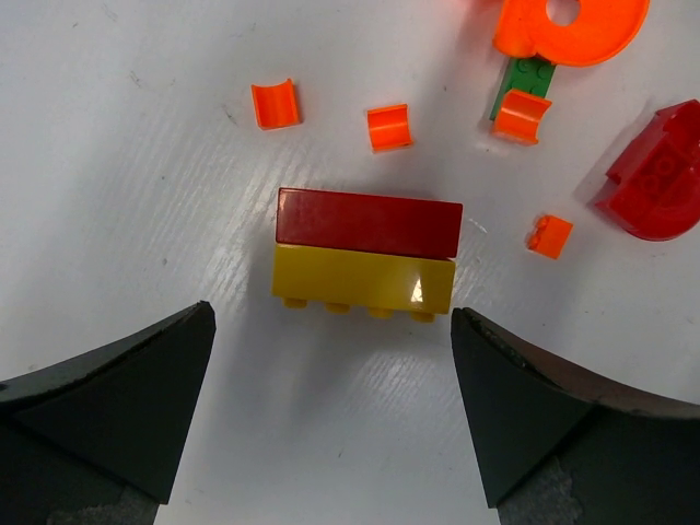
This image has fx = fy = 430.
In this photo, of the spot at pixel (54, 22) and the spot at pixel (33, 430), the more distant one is the spot at pixel (54, 22).
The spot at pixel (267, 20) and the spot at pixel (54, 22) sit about 8.5 cm from each other.
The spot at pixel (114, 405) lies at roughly 8.9 cm from the camera.
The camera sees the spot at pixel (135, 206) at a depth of 17.9 cm.
